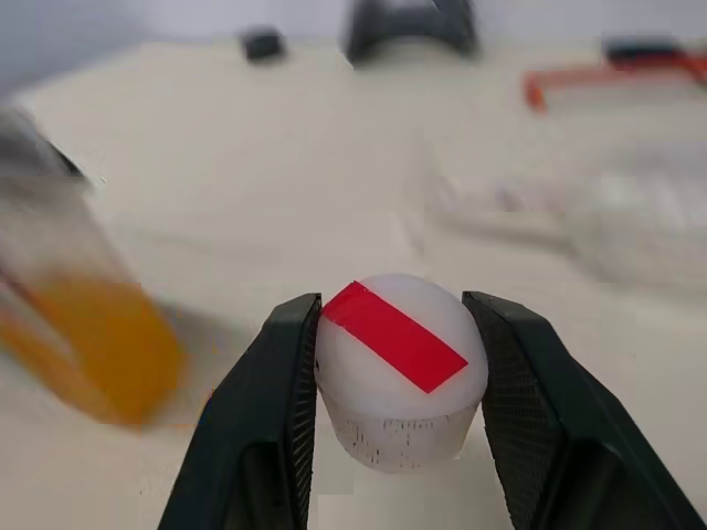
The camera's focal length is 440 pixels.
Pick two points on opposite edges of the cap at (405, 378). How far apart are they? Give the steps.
Actual span ~ 3.9 cm
Edge pixels: (370, 277), (434, 461)
Apparent span = sqrt((434 - 370)**2 + (461 - 277)**2) = 195 px
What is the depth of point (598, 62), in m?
0.48
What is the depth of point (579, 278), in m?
0.23
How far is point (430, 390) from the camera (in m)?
0.08
